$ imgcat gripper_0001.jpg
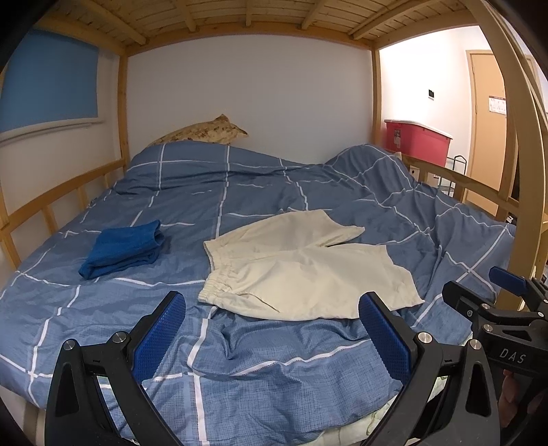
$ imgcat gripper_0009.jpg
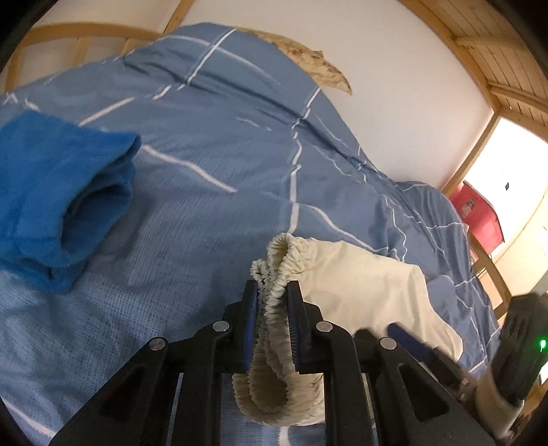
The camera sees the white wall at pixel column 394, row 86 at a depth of 0.747 m.
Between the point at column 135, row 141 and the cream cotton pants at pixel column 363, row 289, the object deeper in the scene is the cream cotton pants at pixel column 363, row 289.
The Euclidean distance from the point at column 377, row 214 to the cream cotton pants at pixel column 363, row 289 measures 0.263 m.
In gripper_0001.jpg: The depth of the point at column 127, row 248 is 0.432 m.
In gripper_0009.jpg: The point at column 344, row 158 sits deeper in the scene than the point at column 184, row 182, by 0.500 m.
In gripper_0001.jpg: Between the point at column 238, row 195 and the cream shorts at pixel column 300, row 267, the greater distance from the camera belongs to the point at column 238, row 195.
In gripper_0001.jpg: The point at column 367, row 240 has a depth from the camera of 0.542 m.
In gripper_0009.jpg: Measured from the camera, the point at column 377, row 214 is 0.423 m away.
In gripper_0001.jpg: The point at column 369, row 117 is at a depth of 1.329 m.
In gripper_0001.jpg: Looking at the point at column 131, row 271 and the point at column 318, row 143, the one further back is the point at column 318, row 143.
